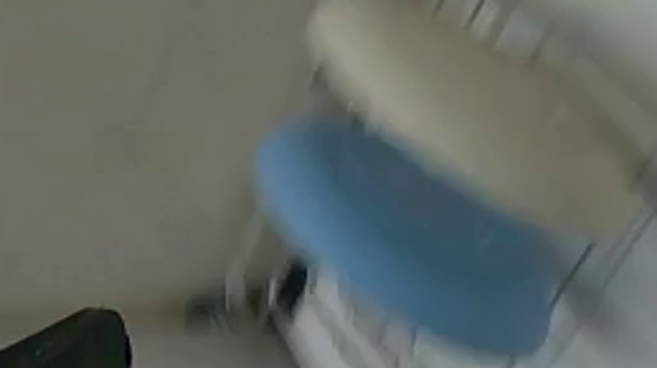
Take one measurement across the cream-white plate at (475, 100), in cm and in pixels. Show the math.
True span ≈ 20.1 cm
Edges: (318, 7), (635, 213)
Span in the image = √((635 - 318)² + (213 - 7)²) = 378 px
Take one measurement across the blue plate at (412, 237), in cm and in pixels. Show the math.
True span ≈ 19.1 cm
Edges: (259, 147), (548, 326)
Span in the image = √((548 - 259)² + (326 - 147)²) = 340 px
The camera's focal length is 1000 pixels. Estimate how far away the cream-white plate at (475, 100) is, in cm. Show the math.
Distance from the camera = focal length × true span / span in the image = 1000 × 20.1 / 378 = 53.2 cm
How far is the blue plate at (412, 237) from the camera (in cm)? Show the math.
Distance from the camera = focal length × true span / span in the image = 1000 × 19.1 / 340 = 56.2 cm
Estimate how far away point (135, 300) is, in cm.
80.0
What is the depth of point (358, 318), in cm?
79.5
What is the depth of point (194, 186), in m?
0.744
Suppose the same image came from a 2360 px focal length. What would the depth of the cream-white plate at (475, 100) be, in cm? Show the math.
Distance from the camera = focal length × true span / span in the image = 2360 × 20.1 / 378 = 125.5 cm
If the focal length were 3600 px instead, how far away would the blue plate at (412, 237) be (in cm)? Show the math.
Distance from the camera = focal length × true span / span in the image = 3600 × 19.1 / 340 = 202.2 cm
